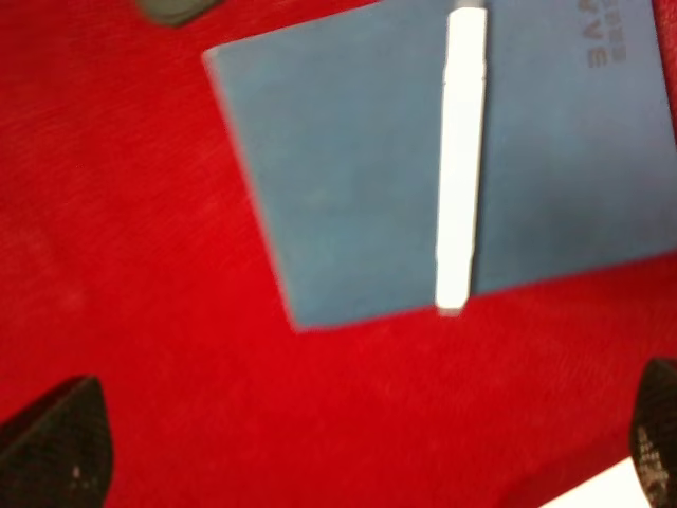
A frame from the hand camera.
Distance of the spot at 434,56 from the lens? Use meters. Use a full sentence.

The camera sees the spot at 434,56 at a depth of 0.298 meters.

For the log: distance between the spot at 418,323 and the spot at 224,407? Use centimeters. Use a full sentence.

In the real scene, the spot at 418,323 and the spot at 224,407 are separated by 11.4 centimeters, point to point.

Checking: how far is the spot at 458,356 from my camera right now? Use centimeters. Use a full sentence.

The spot at 458,356 sits 34.3 centimeters from the camera.

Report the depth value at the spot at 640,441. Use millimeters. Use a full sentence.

Relative to the camera, the spot at 640,441 sits at a depth of 119 millimeters.

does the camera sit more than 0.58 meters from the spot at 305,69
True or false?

false

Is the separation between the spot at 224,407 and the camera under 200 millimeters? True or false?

false

